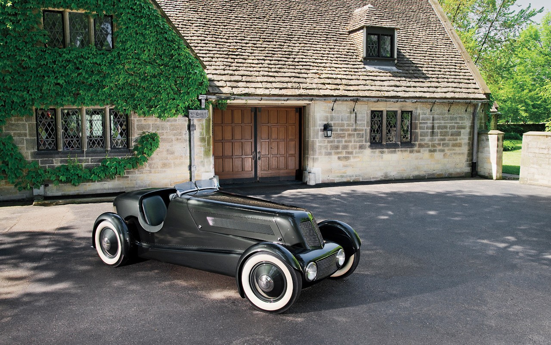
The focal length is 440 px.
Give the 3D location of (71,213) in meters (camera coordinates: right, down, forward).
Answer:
(-4.50, 0.90, 9.69)

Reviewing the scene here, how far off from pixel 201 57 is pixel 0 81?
5419 mm

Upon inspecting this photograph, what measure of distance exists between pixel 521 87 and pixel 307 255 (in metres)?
45.3

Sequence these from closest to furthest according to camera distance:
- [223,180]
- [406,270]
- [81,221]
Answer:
[406,270], [81,221], [223,180]

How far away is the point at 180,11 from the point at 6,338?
43.6ft

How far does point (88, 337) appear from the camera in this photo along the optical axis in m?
3.92

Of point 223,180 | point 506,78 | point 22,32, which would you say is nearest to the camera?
point 22,32

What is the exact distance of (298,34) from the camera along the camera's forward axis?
16.1m

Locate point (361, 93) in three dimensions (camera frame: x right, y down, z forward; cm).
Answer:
(288, -262, 1466)

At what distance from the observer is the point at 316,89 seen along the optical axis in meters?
14.1

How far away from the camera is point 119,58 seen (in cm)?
1182

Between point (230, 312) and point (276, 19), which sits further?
point (276, 19)

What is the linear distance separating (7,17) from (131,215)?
7.97 metres

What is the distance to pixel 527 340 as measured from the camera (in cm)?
393

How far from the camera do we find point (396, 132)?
15719mm

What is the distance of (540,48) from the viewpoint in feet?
137

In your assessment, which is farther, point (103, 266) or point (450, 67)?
point (450, 67)

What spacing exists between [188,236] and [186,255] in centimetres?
22

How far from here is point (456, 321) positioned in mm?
4293

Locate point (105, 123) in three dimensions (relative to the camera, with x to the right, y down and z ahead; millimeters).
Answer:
(-4679, -1343, 12062)

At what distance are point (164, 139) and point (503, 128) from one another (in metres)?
29.9

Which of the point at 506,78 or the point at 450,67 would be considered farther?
the point at 506,78

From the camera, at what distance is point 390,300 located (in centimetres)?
481
